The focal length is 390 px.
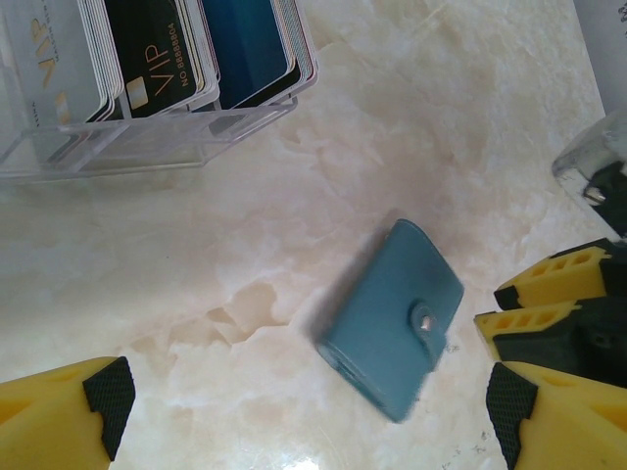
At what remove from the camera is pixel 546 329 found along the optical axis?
0.531 ft

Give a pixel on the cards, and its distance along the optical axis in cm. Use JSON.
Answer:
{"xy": [162, 49], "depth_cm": 14.4}

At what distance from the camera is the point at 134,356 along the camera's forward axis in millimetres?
170

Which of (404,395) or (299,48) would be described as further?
(404,395)

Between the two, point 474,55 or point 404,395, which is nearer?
point 404,395

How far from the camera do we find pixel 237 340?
7.74 inches

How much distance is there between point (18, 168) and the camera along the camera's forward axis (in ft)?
0.524

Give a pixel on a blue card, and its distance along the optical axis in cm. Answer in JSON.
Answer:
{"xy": [250, 44], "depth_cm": 14.9}

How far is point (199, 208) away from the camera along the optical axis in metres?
0.199

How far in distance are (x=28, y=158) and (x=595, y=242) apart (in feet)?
0.889

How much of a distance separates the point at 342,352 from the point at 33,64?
0.191 metres

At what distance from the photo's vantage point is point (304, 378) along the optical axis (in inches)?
8.37

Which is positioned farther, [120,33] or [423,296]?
[423,296]

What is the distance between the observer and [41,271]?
158mm

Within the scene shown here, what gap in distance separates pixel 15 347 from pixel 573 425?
180 millimetres

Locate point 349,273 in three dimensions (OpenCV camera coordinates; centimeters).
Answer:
(2.7, 2.2, 24.3)

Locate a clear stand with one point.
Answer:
[147, 147]

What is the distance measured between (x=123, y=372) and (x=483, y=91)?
39.6 centimetres

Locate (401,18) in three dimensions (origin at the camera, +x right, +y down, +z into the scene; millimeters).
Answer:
(80, -186, 323)

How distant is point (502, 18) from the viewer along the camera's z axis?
16.66 inches
